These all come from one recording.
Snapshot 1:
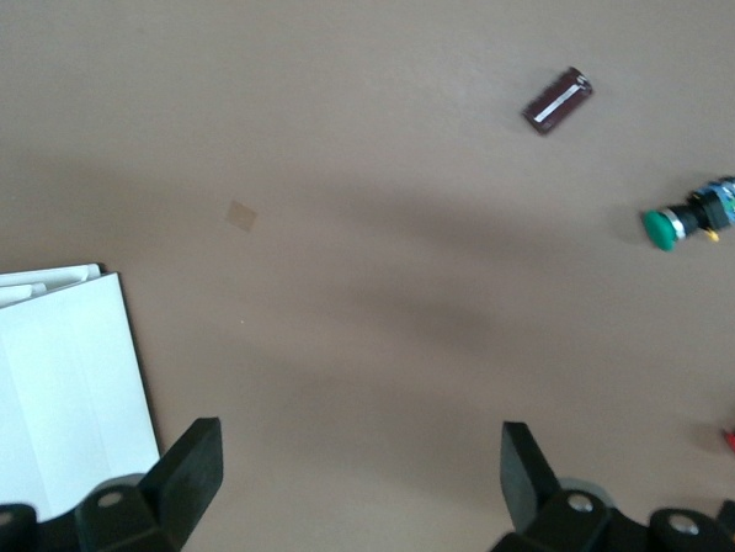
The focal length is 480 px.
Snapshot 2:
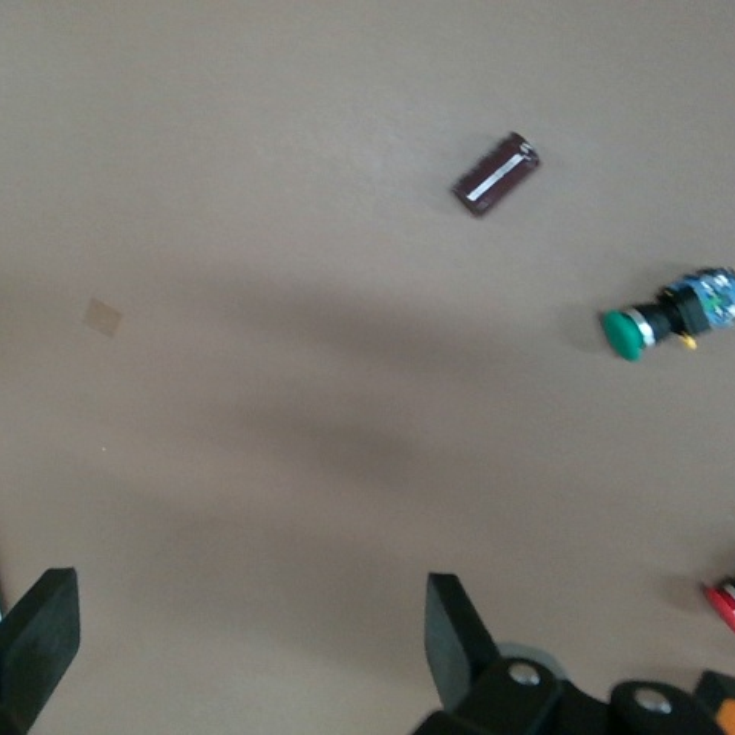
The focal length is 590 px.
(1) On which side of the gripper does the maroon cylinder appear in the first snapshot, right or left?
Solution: right
